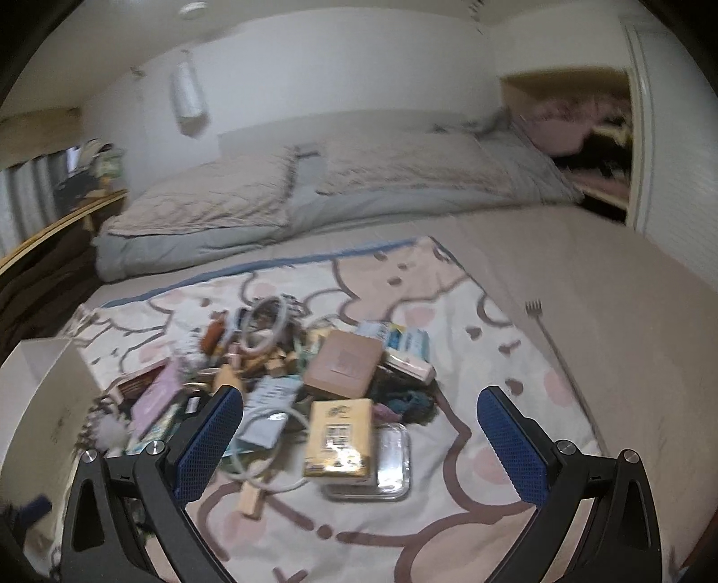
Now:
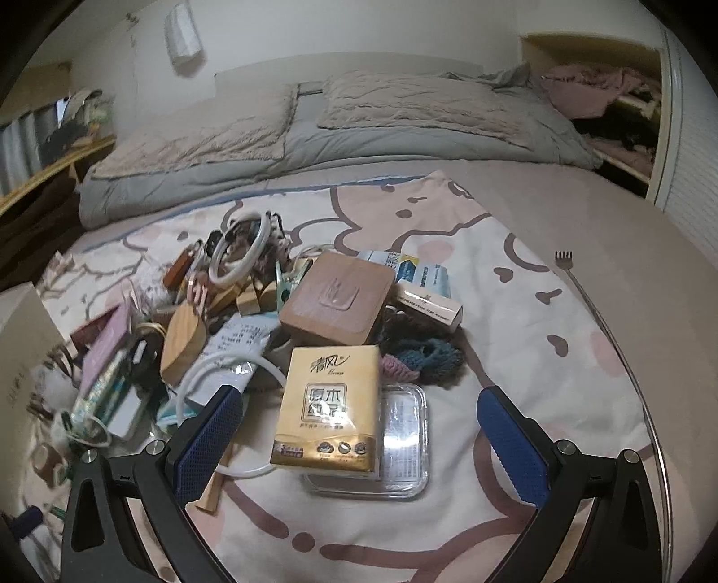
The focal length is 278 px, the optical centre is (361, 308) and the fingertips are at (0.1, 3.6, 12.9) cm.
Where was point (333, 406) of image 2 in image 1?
[343, 438]
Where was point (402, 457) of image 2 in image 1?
[391, 471]
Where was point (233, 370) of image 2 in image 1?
[270, 417]
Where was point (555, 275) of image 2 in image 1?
[517, 328]
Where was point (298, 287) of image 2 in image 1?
[314, 358]
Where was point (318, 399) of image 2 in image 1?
[332, 434]
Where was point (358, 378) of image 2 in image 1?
[359, 420]
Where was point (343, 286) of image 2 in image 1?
[346, 356]
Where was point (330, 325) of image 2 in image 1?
[338, 385]
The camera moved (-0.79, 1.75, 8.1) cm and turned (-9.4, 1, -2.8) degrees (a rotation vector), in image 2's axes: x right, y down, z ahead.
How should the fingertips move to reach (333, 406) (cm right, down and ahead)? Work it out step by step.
In image 1: (343, 438)
Lens distortion: too large to triangulate
Depth ≈ 13.5 cm
Right of the camera ≈ -1.4 cm
Down from the camera ≈ 5.0 cm
From the fingertips = (right, down, depth) - fingertips = (-1.4, 5.0, 13.5) - (0.1, 3.6, 12.9) = (-1.5, 1.4, 0.6) cm
Is that point where the fingertips would close? maybe
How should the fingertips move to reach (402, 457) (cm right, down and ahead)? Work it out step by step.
In image 1: (391, 471)
Lens distortion: too large to triangulate
Depth ≈ 14.5 cm
Right of the camera ≈ 2.4 cm
Down from the camera ≈ 8.7 cm
From the fingertips = (right, down, depth) - fingertips = (2.4, 8.7, 14.5) - (0.1, 3.6, 12.9) = (2.3, 5.1, 1.6) cm
Is that point where the fingertips would close? no
